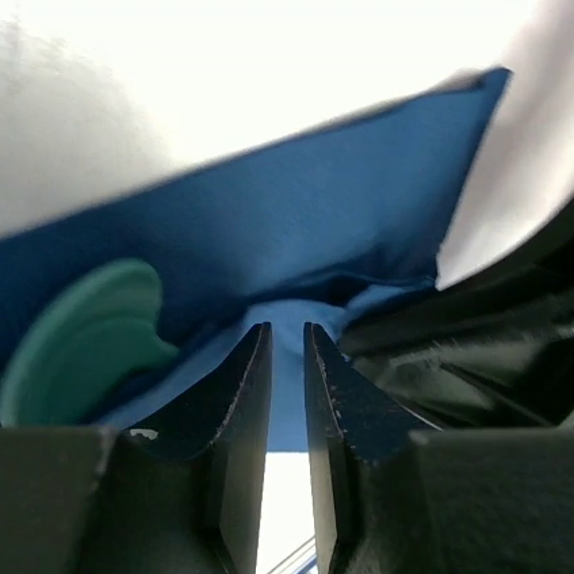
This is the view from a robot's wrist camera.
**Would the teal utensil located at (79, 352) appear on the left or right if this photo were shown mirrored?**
right

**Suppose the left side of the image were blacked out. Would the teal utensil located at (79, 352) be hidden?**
yes

